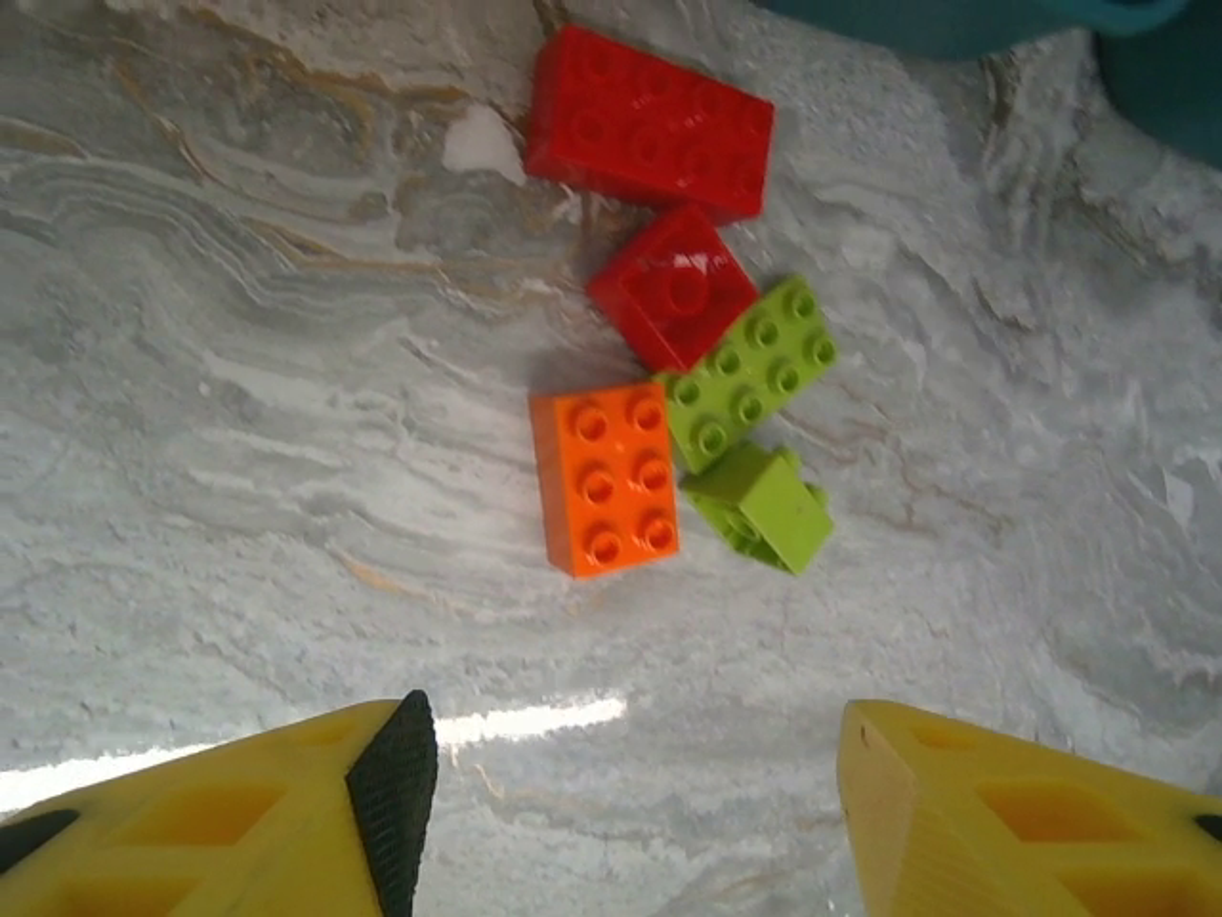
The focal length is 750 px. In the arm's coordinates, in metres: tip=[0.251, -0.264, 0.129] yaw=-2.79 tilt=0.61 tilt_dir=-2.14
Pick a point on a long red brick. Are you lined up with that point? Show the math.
Long red brick: at (650, 125)
Where the gripper would land if it went straight down: (415, 562)
Offset right in the image ≈ 0.056 m
Offset up in the image ≈ 0.109 m
Image right, in the arm's axes = (cos(yaw), sin(yaw)) = (cos(-2.79), sin(-2.79)) = (-0.939, -0.344)
Image up, in the arm's axes = (-sin(yaw), cos(yaw)) = (0.344, -0.939)
Move = offset right · image right + offset up · image up = 0.056 · (-0.939, -0.344) + 0.109 · (0.344, -0.939) = (-0.015, -0.122) m
Target = tip + move = (0.251, -0.264) + (-0.015, -0.122) = (0.236, -0.386) m
Length of the move = √((-0.015)² + (-0.122)²) = 0.123 m
Lined up (within 0.02 m)? 0.123 ≥ 0.02, so no
